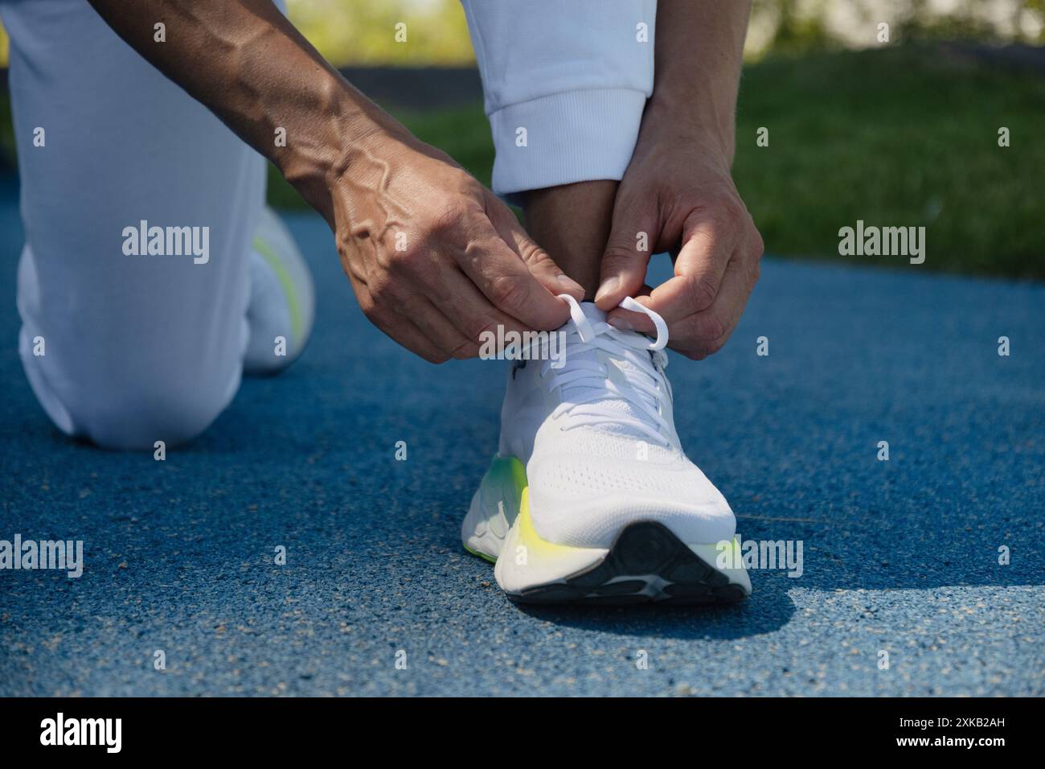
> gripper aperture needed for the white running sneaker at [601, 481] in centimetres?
10.7 centimeters.
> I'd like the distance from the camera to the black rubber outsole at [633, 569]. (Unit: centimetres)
70.2 centimeters.
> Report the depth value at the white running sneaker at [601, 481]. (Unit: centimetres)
73.0 centimeters.
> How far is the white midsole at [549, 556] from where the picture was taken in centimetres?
71.7 centimeters.
